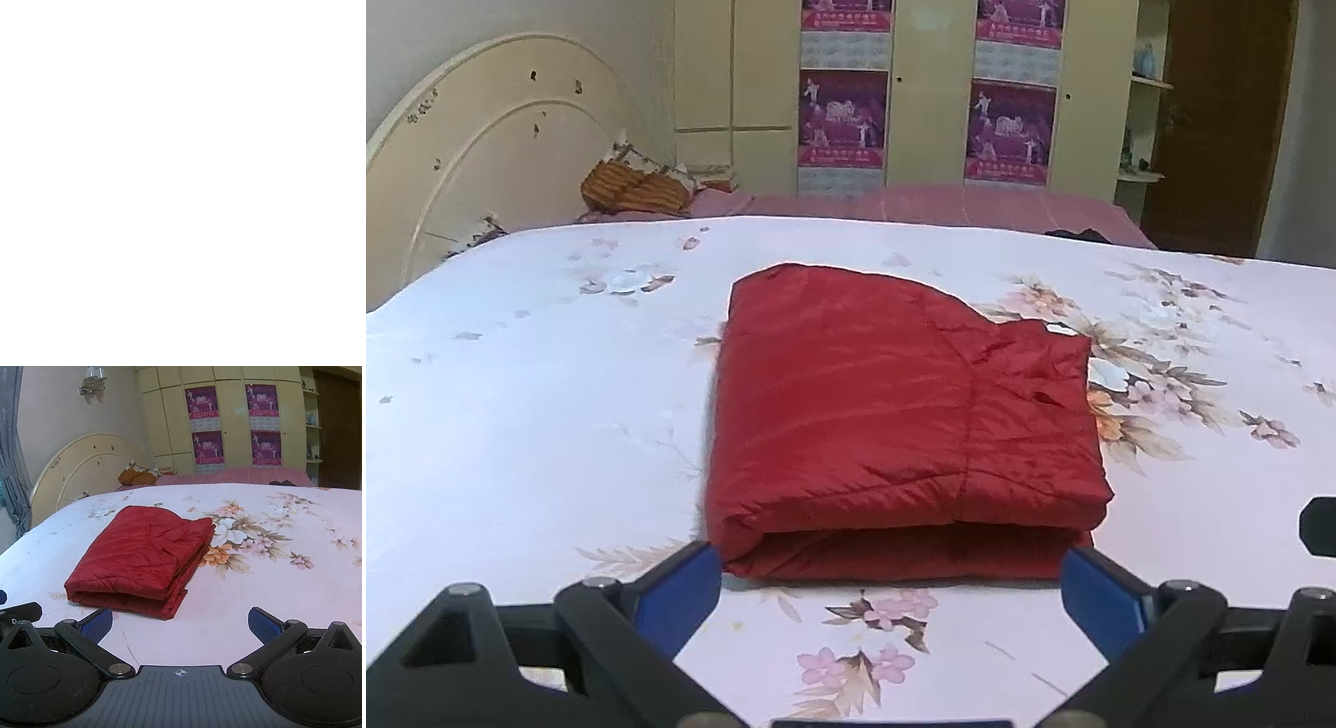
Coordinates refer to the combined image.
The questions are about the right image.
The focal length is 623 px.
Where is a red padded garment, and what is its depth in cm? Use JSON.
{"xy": [900, 423], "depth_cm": 33.4}
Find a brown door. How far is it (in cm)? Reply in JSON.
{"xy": [1216, 91], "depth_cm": 278.4}
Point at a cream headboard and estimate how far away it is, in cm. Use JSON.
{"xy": [485, 149], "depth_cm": 117.5}
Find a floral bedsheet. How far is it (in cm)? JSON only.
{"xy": [493, 440], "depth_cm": 40.4}
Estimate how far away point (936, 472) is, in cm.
31.2
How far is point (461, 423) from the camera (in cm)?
41.8
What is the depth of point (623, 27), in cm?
183.3
